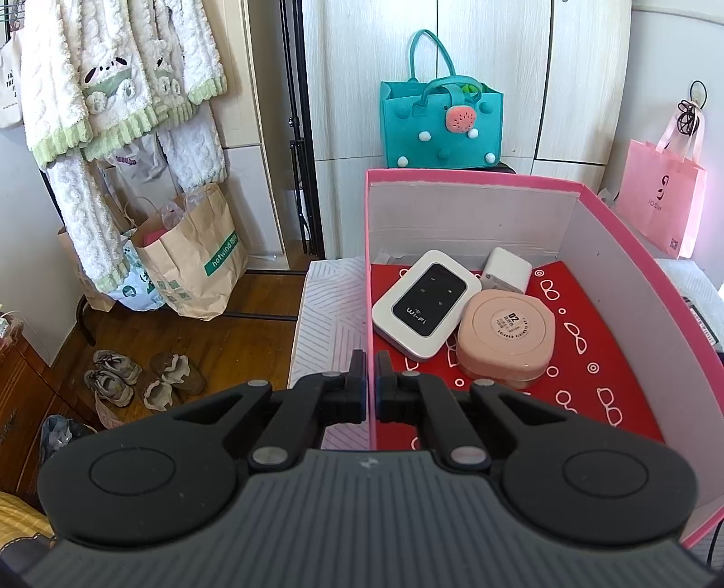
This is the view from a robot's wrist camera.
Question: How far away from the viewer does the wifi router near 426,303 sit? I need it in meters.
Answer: 0.260 m.

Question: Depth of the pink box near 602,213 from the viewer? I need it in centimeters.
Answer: 23.4 cm.

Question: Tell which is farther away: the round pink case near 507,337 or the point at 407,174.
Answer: The point at 407,174.

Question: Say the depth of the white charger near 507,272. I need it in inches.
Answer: 11.0 in.

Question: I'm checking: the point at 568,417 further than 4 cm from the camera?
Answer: Yes.

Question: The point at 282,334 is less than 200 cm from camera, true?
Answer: Yes.

